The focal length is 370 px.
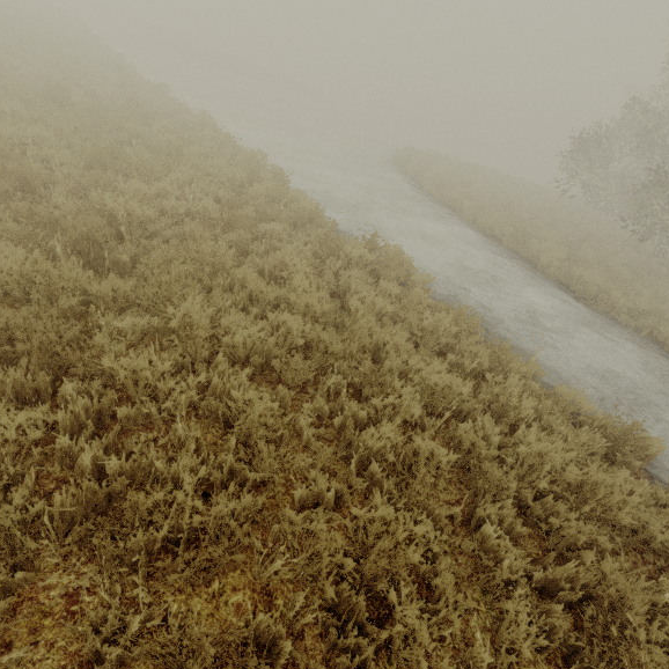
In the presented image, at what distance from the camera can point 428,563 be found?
3.04 m

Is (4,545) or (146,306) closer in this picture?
(4,545)

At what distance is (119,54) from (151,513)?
26735mm

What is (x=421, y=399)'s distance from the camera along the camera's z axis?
4.66 m

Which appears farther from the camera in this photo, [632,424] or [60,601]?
[632,424]

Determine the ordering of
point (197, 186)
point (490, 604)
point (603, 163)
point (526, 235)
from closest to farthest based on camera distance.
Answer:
point (490, 604), point (197, 186), point (526, 235), point (603, 163)

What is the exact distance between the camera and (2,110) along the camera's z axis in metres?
9.09

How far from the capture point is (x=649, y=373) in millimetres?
8152

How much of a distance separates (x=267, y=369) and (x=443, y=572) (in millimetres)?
2881

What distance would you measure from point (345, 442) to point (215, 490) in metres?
1.38

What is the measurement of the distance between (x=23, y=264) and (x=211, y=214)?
11.1 feet

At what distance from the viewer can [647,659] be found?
95.5 inches

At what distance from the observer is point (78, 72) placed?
1389 cm

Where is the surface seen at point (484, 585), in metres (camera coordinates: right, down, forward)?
(1.30, 2.18, 3.16)

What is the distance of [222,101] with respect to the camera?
2415 centimetres

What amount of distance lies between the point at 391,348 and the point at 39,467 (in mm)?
4010

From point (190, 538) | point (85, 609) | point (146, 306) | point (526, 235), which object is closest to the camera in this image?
point (85, 609)

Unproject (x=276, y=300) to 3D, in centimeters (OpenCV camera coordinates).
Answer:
(-89, -52, 568)

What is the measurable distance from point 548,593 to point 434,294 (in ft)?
19.2

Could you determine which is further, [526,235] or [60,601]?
[526,235]

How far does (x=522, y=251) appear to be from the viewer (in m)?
13.0

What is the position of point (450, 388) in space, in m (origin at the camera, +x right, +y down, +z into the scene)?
(1.62, 0.75, 5.11)
